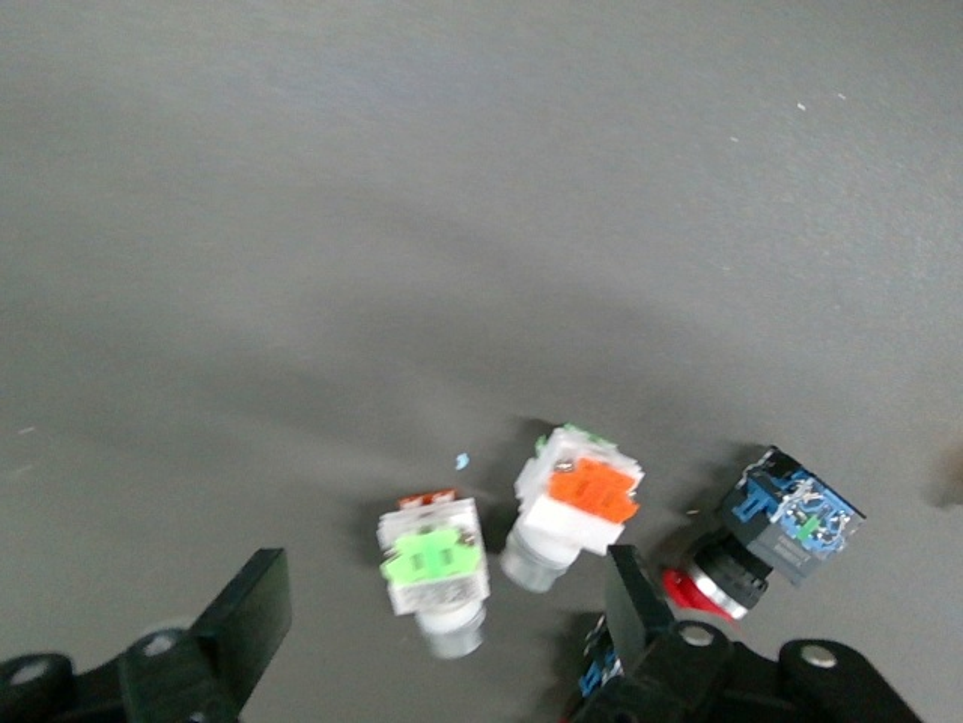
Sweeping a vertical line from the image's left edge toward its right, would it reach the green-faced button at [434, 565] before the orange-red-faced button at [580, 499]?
Yes.
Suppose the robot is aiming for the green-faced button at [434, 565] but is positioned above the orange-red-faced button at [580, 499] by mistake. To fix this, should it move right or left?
Left.
